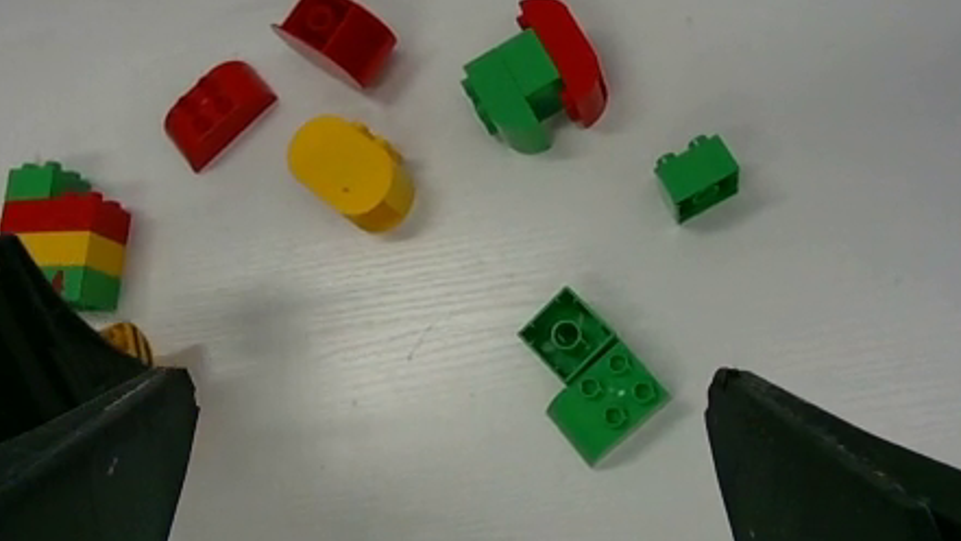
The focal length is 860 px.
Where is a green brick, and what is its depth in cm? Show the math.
Pixel: (698, 177)
Edges: (665, 193), (732, 157)
Span in pixels = √((732 − 665)² + (193 − 157)²) = 76 px
Actual span ≈ 3.2 cm
Depth = focal length × actual span ÷ span in pixels = 860 × 3.2 ÷ 76 = 36.2 cm
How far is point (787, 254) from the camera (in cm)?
37.8
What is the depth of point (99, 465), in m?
0.113
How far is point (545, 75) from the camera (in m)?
0.400
